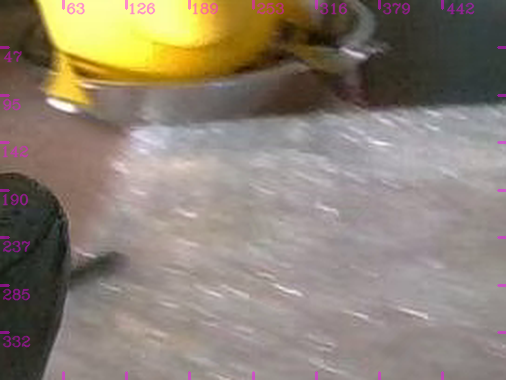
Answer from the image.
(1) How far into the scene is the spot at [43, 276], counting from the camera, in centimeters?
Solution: 8.9 centimeters.
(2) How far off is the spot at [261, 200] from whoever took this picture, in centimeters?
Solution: Maybe 23.1 centimeters.
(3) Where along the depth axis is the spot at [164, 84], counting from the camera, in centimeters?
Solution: The spot at [164, 84] sits about 27.1 centimeters away.
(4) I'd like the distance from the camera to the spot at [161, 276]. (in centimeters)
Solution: Roughly 20.3 centimeters.
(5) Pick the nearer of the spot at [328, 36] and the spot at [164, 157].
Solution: The spot at [164, 157] is closest.
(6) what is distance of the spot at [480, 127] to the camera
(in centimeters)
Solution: That's 25.6 centimeters.
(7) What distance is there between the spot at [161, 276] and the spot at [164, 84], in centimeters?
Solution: It's about 9.2 centimeters.
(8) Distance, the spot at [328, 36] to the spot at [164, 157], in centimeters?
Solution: About 12.0 centimeters.
